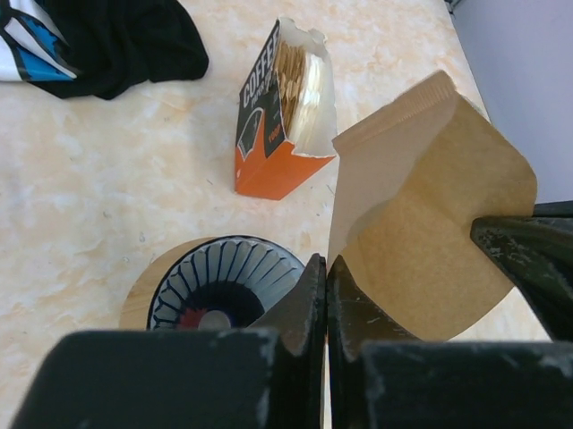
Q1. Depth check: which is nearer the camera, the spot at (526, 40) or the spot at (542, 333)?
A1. the spot at (542, 333)

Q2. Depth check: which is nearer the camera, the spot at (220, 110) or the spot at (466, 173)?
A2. the spot at (466, 173)

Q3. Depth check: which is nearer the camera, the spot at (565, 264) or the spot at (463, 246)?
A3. the spot at (565, 264)

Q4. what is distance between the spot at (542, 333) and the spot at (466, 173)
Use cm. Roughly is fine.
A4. 57 centimeters

